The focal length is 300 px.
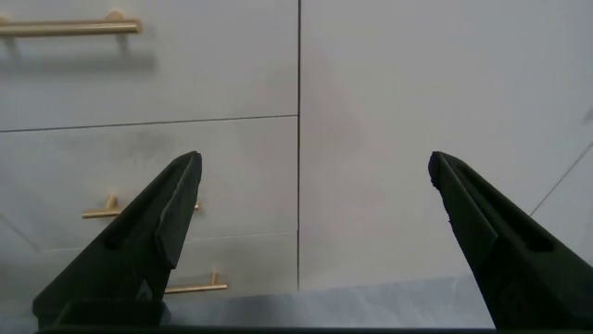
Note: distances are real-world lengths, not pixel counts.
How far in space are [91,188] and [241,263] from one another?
283 mm

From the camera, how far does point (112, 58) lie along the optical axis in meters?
0.273

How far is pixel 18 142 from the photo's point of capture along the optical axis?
0.325 m

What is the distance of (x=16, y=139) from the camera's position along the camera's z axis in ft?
1.061

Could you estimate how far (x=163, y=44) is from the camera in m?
0.269

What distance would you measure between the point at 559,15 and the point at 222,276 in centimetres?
60.8

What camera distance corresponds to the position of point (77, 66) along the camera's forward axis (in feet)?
0.898

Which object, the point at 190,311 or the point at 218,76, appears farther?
the point at 190,311

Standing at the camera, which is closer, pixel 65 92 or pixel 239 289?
pixel 65 92

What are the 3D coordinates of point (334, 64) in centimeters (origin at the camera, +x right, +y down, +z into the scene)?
(4.1, -10.1, 29.8)

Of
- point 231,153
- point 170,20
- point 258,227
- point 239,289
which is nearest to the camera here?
point 170,20

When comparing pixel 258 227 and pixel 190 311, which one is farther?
pixel 190 311

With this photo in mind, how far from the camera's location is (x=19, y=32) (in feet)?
0.731

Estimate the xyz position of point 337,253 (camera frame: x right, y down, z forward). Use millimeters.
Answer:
(84, 164, 569)

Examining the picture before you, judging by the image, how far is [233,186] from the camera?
408 mm

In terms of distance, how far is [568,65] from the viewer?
31.9cm

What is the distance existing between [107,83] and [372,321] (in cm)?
69.3

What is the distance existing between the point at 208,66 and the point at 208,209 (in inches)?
8.70

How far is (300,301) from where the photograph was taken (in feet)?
2.352

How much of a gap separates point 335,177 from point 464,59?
20.4cm

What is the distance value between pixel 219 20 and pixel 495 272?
0.863 feet

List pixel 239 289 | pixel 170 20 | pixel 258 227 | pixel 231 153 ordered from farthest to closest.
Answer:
pixel 239 289 > pixel 258 227 > pixel 231 153 > pixel 170 20

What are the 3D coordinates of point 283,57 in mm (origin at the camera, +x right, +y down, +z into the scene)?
(-10, -105, 288)
